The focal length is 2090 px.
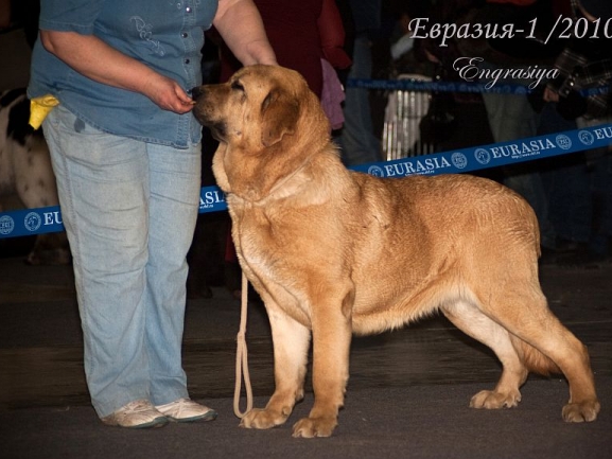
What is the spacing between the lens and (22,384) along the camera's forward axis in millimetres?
11173

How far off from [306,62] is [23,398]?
4.13 metres

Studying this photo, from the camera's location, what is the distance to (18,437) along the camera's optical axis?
8813mm

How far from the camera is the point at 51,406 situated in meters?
10.1

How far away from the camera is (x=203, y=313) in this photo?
15.4m

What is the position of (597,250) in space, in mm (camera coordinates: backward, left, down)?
(-19795, -2766, 201)

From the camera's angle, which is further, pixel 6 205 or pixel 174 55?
pixel 6 205

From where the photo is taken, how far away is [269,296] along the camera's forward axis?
9.33 m

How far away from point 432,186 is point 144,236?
1.52 metres

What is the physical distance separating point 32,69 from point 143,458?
73.6 inches

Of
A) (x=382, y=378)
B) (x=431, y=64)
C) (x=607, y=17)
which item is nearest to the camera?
(x=382, y=378)

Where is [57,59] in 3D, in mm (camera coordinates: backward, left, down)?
(-8774, 1043, -713)

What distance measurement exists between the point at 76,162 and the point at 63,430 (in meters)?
1.18

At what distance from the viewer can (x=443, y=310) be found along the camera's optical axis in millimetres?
10312

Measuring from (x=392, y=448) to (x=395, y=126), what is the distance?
51.1 feet

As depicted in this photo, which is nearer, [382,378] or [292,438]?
[292,438]

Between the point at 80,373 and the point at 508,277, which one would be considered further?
the point at 80,373

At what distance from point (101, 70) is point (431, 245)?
1.94 meters

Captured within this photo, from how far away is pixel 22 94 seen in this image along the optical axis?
19.8 m

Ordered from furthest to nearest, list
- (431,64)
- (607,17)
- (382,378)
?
(431,64) > (607,17) > (382,378)

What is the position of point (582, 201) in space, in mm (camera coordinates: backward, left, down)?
(-20045, -2659, -265)

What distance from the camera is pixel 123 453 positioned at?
8.23 metres

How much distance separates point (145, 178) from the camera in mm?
9024
